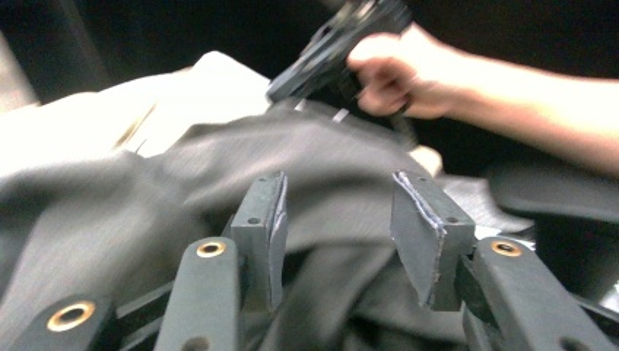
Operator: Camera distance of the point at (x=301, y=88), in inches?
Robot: The depth is 12.0 in.
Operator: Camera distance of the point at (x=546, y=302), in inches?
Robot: The depth is 2.1 in.
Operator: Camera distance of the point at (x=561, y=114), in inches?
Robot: The depth is 11.3 in.
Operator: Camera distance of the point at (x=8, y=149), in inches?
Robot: The depth is 14.5 in.
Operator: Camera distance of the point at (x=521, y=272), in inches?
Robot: The depth is 2.4 in.
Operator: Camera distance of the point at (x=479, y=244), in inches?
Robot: The depth is 2.7 in.
